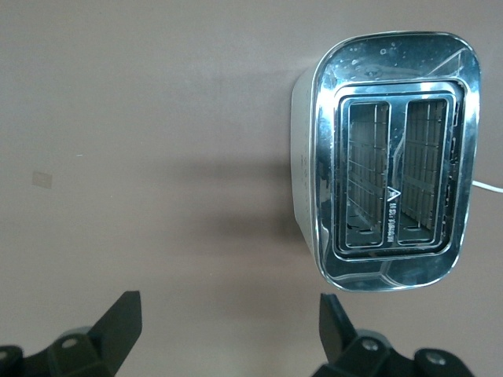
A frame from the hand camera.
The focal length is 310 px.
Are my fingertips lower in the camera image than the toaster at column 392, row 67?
Yes.
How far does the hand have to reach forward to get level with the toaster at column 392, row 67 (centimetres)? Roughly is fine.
12 cm.
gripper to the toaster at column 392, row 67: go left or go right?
Right.
